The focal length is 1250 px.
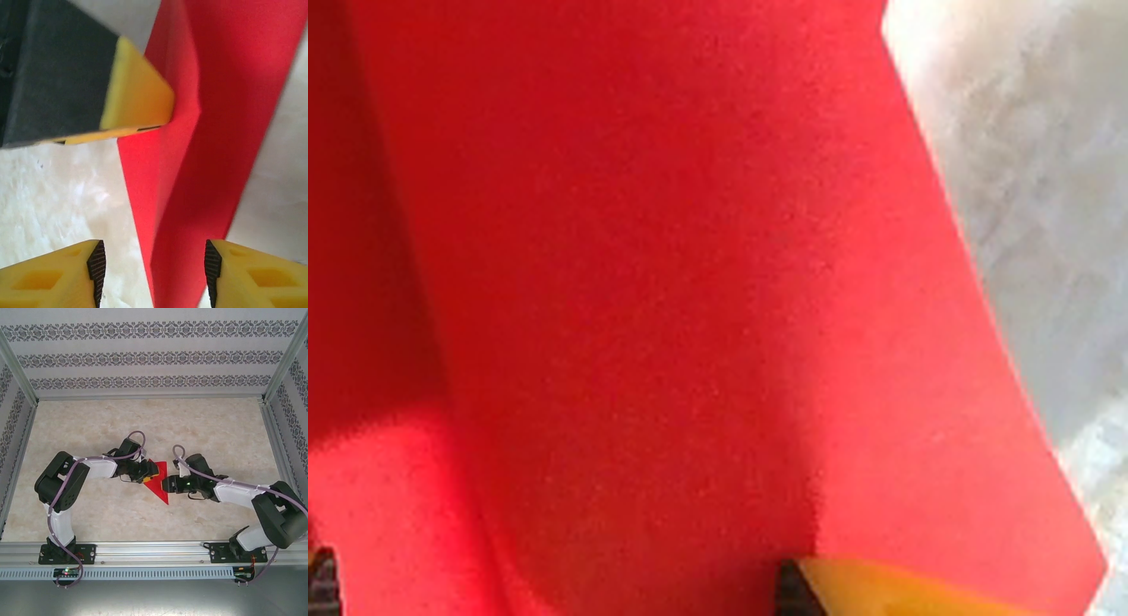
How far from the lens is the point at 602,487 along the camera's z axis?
9.5cm

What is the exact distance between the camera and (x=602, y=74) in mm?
80

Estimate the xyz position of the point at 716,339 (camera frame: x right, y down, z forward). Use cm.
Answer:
(0.0, 0.2, 9.3)

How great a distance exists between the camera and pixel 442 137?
78mm

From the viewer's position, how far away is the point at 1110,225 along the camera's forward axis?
0.220m

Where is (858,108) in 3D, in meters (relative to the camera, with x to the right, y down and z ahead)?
(0.010, -0.015, 0.095)

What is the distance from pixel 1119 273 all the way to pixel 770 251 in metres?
0.158

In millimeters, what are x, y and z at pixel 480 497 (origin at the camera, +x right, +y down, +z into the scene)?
(-19, 15, 99)

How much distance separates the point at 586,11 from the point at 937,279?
44 millimetres

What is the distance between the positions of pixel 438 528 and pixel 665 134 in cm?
4.0

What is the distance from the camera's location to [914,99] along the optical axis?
143mm

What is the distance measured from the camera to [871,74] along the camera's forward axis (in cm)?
9.5

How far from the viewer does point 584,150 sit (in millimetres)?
82

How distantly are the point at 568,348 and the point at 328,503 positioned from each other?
2.2 cm

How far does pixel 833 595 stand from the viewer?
87 mm

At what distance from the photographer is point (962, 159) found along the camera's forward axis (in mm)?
160

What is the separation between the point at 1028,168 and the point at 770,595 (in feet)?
0.307
